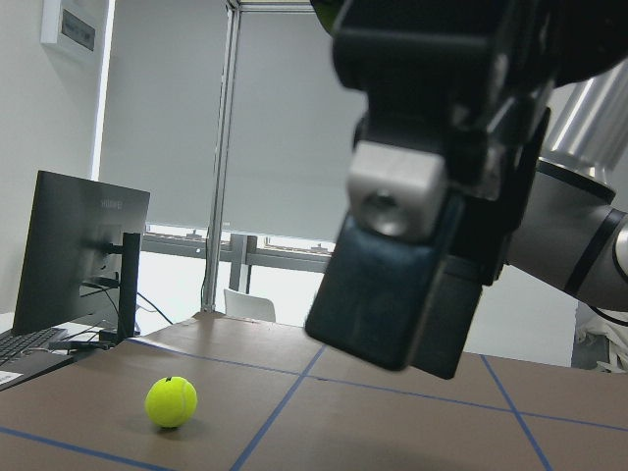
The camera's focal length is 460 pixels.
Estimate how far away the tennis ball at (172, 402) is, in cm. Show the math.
Physical size ~ 6.6 cm
Edges: (154, 384), (188, 418)
Apparent size = sqrt((188 - 154)**2 + (418 - 384)**2) = 48 px
Distance from the camera = focal length * physical size / apparent size = 460 * 6.6 / 48 = 63.2 cm
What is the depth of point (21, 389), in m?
0.698
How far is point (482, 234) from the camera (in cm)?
18.5
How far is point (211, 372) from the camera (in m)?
0.859
